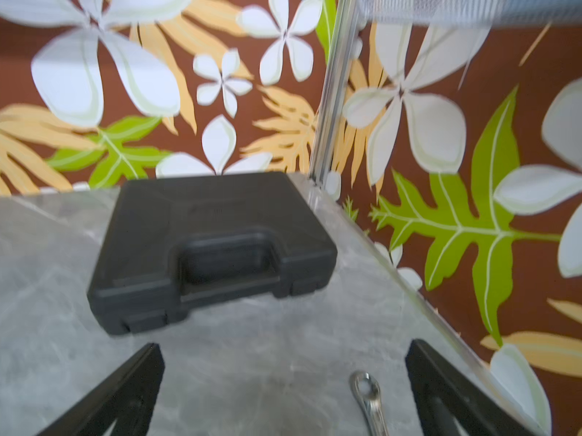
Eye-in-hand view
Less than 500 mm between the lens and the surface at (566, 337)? yes
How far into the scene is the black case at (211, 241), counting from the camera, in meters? approx. 0.246 m
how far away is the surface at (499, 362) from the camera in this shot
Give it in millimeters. approx. 292 mm
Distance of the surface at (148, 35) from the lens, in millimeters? approx. 345 mm
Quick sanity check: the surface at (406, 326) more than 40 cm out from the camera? no
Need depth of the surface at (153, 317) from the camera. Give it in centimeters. approx. 21.3 cm
